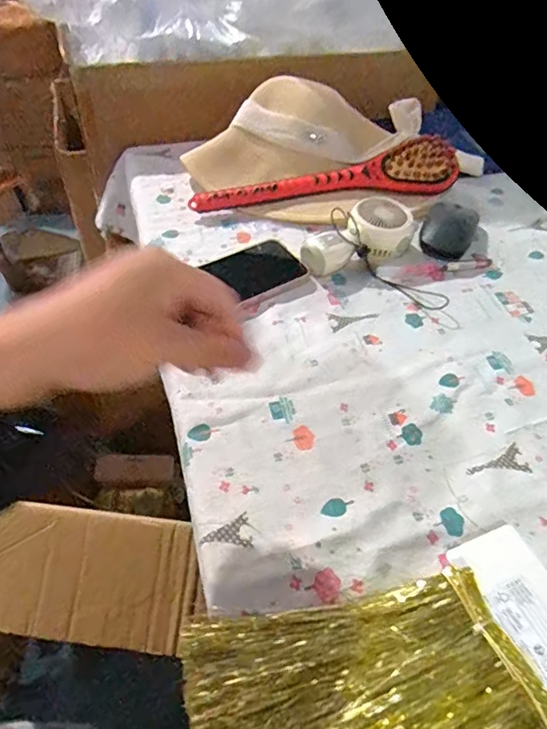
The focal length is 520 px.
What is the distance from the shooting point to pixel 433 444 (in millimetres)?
422

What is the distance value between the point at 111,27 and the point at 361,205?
1.380 ft

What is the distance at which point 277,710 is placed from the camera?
11.31 inches

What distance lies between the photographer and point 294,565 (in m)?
0.352

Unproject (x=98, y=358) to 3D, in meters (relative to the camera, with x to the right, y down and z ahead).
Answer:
(-0.087, -0.003, 0.257)

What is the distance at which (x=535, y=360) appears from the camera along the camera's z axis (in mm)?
493

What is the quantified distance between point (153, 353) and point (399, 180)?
492 millimetres

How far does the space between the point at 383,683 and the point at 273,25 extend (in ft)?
2.666

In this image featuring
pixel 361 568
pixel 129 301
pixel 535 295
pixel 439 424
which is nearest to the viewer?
pixel 129 301

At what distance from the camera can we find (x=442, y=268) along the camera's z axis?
572mm

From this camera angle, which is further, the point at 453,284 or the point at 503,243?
the point at 503,243

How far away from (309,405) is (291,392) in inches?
0.82

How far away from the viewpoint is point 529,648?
1.017 ft

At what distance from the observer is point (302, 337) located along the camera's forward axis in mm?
498

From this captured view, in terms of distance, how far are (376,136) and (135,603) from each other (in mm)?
688

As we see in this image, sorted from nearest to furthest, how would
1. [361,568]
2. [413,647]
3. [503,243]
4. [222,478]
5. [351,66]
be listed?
1. [413,647]
2. [361,568]
3. [222,478]
4. [503,243]
5. [351,66]

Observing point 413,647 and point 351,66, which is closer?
point 413,647

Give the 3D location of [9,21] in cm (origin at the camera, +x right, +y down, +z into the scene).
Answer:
(-85.8, -111.5, 168.1)

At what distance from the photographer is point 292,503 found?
383mm

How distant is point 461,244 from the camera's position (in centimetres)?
59.0

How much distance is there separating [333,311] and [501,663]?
13.00 inches

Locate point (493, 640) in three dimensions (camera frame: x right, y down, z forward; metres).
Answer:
(0.128, 0.162, 0.303)
